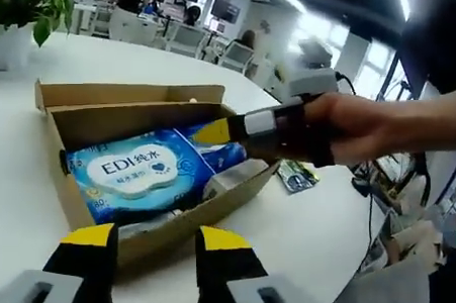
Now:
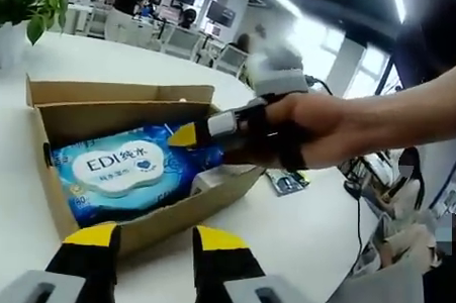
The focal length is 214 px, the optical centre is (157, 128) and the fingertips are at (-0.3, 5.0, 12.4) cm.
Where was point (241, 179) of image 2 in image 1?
[256, 179]
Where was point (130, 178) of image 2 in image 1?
[147, 180]
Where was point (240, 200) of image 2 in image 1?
[252, 200]
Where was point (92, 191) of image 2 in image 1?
[110, 193]
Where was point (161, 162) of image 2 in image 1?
[174, 164]
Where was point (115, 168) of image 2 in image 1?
[131, 170]
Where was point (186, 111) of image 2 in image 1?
[197, 112]
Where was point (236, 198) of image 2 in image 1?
[249, 198]
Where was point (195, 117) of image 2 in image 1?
[207, 118]
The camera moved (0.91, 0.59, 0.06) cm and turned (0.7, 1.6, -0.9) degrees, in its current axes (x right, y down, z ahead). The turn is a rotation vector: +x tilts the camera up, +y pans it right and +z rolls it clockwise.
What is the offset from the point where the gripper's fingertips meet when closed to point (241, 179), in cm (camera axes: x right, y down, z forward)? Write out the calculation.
Match in image 1: (256, 179)
Lens distortion: too large to triangulate
Depth by eye ~ 25.0 cm
Right of the camera ~ 10.6 cm
Down from the camera ~ 6.4 cm
Offset = (right, down, depth) - fingertips = (10.6, 6.4, 25.0) - (-0.3, 5.0, 12.4) = (10.9, 1.4, 12.6) cm
Between the fingers? no
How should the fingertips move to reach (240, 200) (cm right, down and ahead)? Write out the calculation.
Match in image 1: (252, 200)
Lens distortion: too large to triangulate
Depth by eye ~ 31.7 cm
Right of the camera ~ 13.6 cm
Down from the camera ~ 11.8 cm
Offset = (right, down, depth) - fingertips = (13.6, 11.8, 31.7) - (-0.3, 5.0, 12.4) = (13.9, 6.8, 19.3) cm
Between the fingers? no
